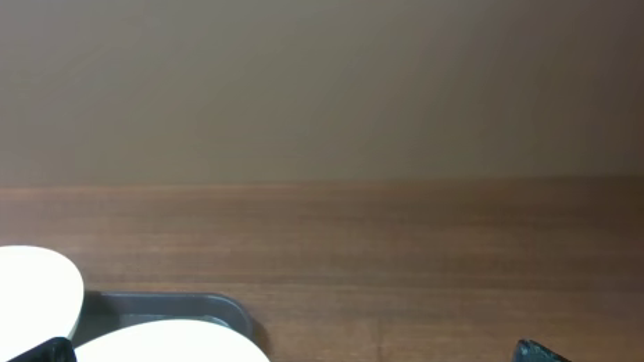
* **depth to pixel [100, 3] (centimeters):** 52.1
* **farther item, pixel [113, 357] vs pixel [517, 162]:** pixel [517, 162]
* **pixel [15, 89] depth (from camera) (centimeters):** 55.6
